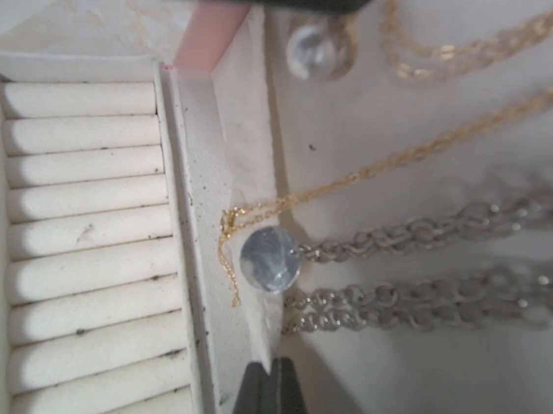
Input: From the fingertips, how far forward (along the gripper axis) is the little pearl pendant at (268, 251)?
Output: 1.2 cm
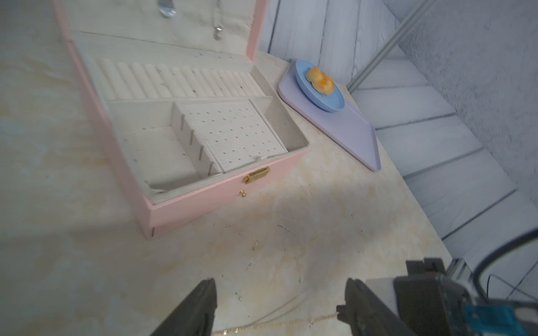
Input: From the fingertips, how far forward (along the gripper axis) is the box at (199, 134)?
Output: 13.7 cm
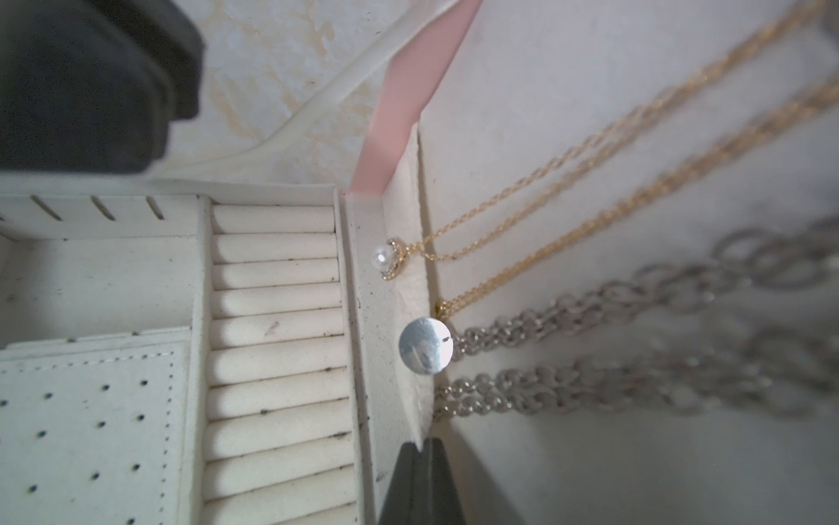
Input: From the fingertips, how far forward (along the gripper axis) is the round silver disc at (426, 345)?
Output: 0.7 cm
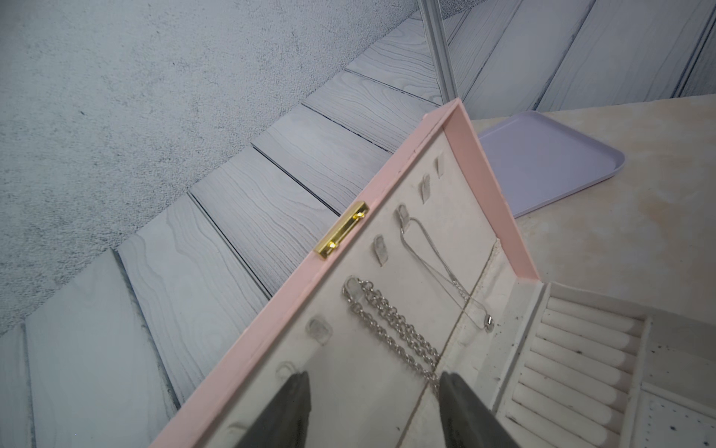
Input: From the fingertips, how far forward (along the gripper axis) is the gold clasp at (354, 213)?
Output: 5.3 cm
